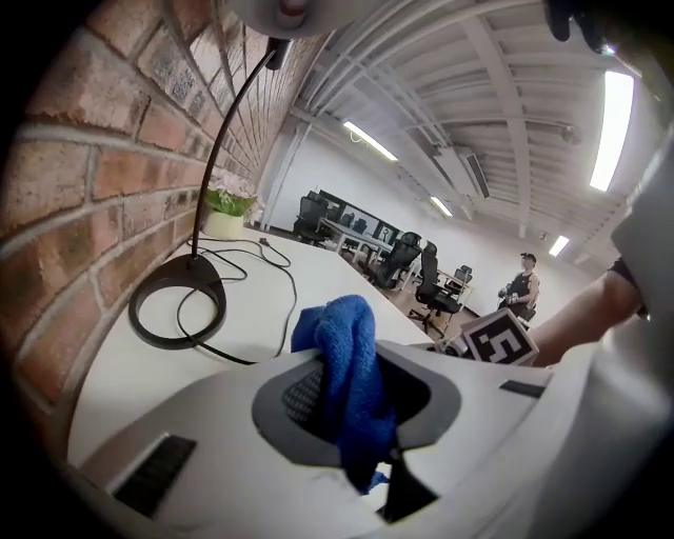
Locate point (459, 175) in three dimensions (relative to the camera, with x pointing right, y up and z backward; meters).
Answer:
(2.080, 1.660, -2.437)

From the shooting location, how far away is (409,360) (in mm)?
69

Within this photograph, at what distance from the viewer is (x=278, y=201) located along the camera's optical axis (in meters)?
3.192

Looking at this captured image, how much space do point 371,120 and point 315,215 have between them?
200.1 centimetres

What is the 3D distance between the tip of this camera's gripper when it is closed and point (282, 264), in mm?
388

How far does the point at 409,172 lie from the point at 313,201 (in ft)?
8.489

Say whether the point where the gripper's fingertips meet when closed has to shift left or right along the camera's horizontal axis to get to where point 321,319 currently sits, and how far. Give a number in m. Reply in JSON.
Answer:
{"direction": "left", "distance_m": 0.025}

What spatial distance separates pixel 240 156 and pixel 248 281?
70.9cm

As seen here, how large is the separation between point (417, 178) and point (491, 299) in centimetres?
374.4

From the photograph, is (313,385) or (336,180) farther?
(336,180)

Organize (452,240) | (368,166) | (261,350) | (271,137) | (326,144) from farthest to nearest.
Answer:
(452,240) > (368,166) > (326,144) > (271,137) > (261,350)

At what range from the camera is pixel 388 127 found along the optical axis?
2222 mm

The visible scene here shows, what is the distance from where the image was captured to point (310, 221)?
2856 mm

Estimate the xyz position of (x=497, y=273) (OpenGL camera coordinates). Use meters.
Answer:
(3.906, -0.287, -3.300)

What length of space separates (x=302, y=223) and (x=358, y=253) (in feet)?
4.656

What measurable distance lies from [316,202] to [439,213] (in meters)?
4.081

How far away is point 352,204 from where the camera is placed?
13.157 ft

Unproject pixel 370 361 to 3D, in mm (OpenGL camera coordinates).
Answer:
(11, -53, -77)

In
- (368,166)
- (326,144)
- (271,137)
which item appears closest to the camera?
(271,137)

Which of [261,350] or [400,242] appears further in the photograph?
[400,242]

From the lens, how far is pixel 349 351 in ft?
0.261

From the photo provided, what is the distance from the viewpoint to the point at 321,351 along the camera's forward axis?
8.3 cm

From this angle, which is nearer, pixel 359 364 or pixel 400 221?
pixel 359 364

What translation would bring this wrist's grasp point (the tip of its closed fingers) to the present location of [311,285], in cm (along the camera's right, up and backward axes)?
(-10.7, -0.7, -28.9)

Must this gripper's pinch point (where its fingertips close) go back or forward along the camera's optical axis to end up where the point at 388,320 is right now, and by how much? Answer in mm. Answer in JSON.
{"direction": "forward", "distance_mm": 283}

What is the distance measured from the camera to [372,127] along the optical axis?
94.65 inches

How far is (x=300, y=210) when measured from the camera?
2.666 meters
